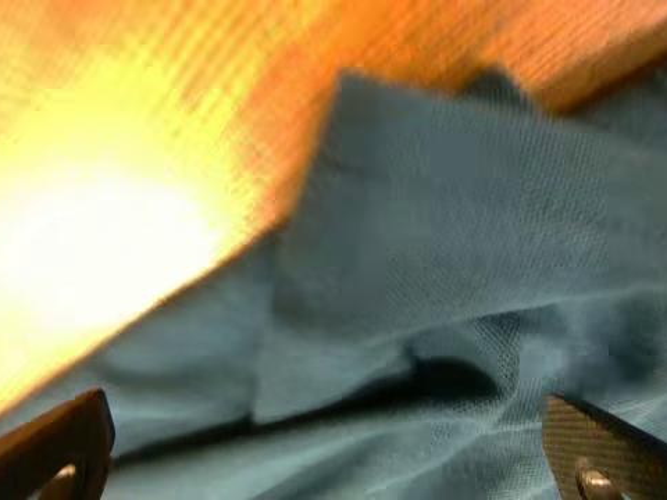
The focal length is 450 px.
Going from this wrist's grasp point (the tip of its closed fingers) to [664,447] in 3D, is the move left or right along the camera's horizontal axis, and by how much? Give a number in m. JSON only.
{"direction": "right", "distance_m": 0.050}

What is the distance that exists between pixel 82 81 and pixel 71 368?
10.8 centimetres

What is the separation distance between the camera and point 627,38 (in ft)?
0.324

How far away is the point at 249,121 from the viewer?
0.121 m

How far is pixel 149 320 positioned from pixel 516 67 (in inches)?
5.32

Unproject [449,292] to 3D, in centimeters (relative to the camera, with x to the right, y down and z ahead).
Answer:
(3.2, 1.2, 12.4)

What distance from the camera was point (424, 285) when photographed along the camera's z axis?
0.408 ft

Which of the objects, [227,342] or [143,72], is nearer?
[143,72]

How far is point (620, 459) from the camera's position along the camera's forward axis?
0.071 m

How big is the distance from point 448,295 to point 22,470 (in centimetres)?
9.9

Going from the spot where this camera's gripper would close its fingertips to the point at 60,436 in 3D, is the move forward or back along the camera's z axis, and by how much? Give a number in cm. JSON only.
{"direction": "back", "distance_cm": 1.9}

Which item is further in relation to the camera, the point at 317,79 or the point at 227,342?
the point at 227,342

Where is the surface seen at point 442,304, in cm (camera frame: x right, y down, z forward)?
(3.0, 1.5, 12.6)

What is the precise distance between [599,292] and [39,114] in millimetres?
165

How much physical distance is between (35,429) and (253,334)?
0.263 ft

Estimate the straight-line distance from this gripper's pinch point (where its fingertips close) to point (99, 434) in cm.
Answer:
4.7

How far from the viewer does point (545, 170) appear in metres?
0.109

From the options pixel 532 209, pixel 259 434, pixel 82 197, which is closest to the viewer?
pixel 532 209

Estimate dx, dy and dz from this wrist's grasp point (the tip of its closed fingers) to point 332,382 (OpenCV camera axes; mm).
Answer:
(-1, 10, 55)

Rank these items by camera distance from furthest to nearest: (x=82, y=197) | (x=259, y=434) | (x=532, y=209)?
1. (x=259, y=434)
2. (x=82, y=197)
3. (x=532, y=209)

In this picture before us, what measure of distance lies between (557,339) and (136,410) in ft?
0.499

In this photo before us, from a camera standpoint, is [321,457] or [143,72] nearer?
[143,72]

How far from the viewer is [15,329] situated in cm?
16.8

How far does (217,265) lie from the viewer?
14.1 cm

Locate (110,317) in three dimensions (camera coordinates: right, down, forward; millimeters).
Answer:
(-78, 24, 158)

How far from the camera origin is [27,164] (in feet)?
0.452

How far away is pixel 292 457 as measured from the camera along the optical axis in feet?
0.547
